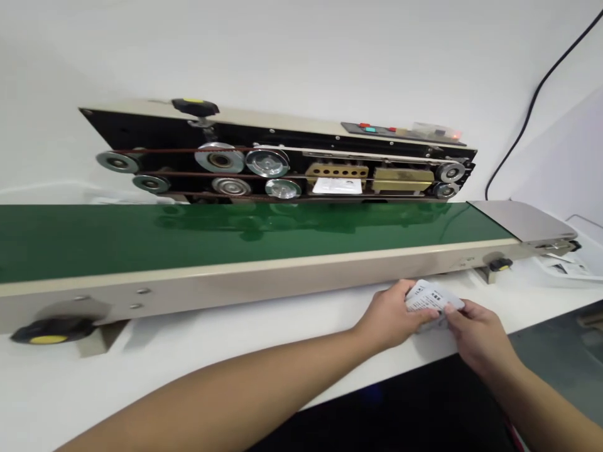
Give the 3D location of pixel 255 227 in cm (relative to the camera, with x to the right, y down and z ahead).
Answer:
(-7.3, 0.5, 41.6)

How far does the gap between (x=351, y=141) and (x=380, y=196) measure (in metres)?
0.129

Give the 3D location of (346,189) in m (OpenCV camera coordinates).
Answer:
(0.059, -0.066, 0.276)

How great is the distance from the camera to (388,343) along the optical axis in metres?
0.214

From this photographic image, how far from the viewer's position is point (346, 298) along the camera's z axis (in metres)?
0.318

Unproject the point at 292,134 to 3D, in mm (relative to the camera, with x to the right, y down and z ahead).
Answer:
(-12, -193, 353)

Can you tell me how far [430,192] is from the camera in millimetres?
347

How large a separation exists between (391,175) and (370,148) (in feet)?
0.229

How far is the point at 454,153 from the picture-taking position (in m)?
0.302

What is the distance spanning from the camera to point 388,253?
23.7cm

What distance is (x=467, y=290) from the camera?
30.0 centimetres

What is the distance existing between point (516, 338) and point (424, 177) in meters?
1.301

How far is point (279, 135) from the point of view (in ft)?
1.177

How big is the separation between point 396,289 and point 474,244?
0.447 feet

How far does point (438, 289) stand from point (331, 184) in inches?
9.96

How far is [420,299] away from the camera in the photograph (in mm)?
246

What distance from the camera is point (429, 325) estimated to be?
246 millimetres

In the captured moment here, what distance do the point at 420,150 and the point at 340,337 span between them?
0.388 meters
